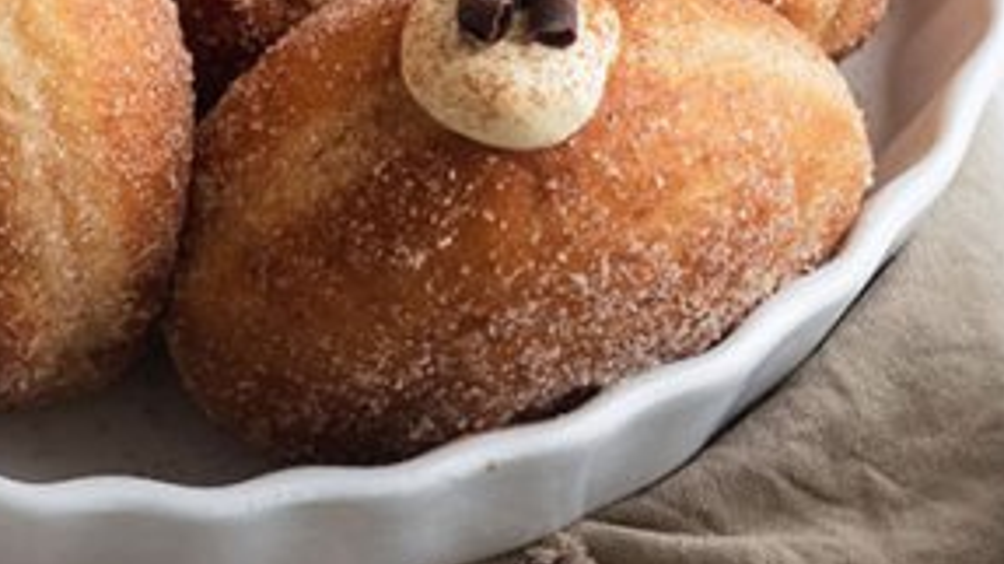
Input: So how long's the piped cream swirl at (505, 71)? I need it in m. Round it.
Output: 0.03 meters.
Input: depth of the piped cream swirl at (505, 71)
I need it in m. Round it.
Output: 0.76 meters or so.
